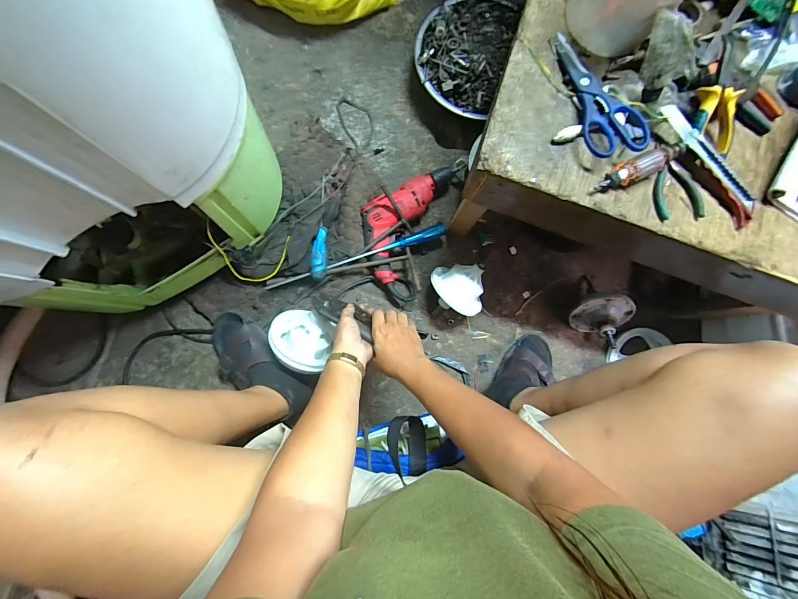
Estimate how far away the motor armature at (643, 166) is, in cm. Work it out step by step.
Edge pixels: (593, 189), (684, 147)
Real size across the line of sight ≈ 13.7 cm
Apparent size = √((684 − 593)² + (189 − 147)²) = 100 px
Focal length ≈ 350 px
Depth = focal length × real size / apparent size = 350 × 13.7 / 100 = 48.0 cm
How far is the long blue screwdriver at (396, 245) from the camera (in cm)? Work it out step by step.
Edge pixels: (265, 288), (446, 228)
Real size across the line of sight ≈ 39.9 cm
Apparent size = √((446 − 265)² + (288 − 228)²) = 191 px
Depth = focal length × real size / apparent size = 350 × 39.9 / 191 = 73.1 cm
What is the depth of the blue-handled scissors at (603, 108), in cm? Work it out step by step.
Edge pixels: (551, 40), (651, 142)
Real size across the line of sight ≈ 19.7 cm
Apparent size = √((651 − 551)² + (142 − 40)²) = 143 px
Depth = focal length × real size / apparent size = 350 × 19.7 / 143 = 48.2 cm
